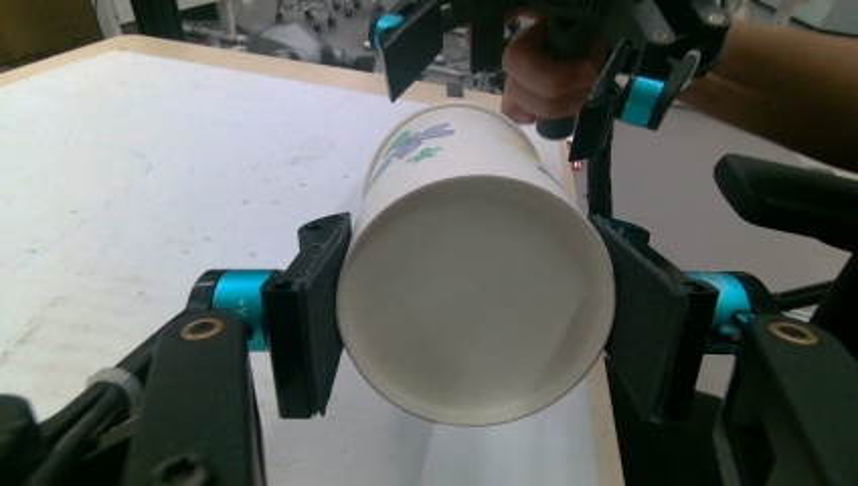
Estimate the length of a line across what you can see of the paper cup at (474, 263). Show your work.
Physical size ~ 5.1 cm
Opposite edges: (350, 354), (568, 196)
Apparent size = sqrt((568 - 350)**2 + (354 - 196)**2) = 269 px
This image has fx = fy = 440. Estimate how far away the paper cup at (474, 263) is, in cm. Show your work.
Distance from the camera = focal length * physical size / apparent size = 440 * 5.1 / 269 = 8.3 cm
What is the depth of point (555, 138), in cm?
26.5
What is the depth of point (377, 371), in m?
0.09
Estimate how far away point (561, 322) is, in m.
0.08
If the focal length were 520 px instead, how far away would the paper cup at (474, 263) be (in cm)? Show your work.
Distance from the camera = focal length * physical size / apparent size = 520 * 5.1 / 269 = 9.9 cm
